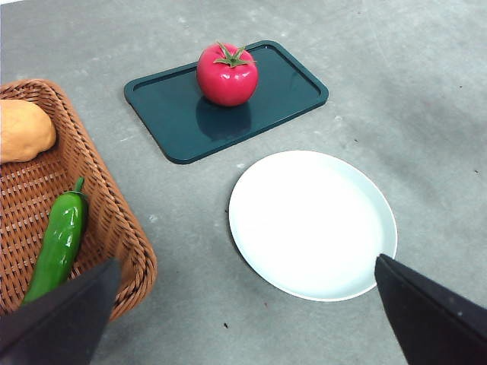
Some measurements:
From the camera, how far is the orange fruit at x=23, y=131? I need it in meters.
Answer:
0.349 m
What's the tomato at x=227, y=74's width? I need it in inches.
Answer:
3.2 in
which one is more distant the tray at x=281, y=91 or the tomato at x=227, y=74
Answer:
the tray
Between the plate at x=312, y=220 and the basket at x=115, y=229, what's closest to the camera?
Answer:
the basket
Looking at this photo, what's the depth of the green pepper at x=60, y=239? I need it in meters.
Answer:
0.310 m
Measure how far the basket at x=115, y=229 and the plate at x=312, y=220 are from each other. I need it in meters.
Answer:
0.208 m
